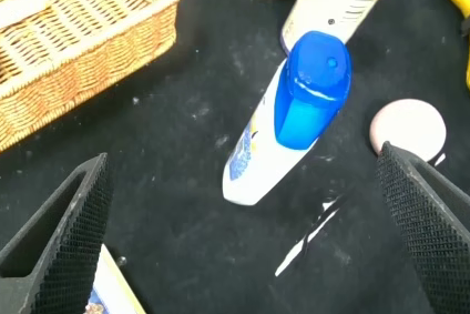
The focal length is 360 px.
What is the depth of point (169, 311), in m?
0.276
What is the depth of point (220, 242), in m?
0.302
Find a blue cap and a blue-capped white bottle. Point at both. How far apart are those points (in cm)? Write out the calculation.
Blue cap: at (315, 78), depth ≈ 17.4 cm
Blue-capped white bottle: at (303, 101), depth ≈ 17.5 cm
Gap across the image ≈ 1.2 cm
Depth gap = 17.5 − 17.4 = 0.1 cm
Total distance = √(gap across the image² + depth gap²) = √(1.2² + 0.1²) = 1.2 cm
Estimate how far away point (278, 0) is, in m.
0.414
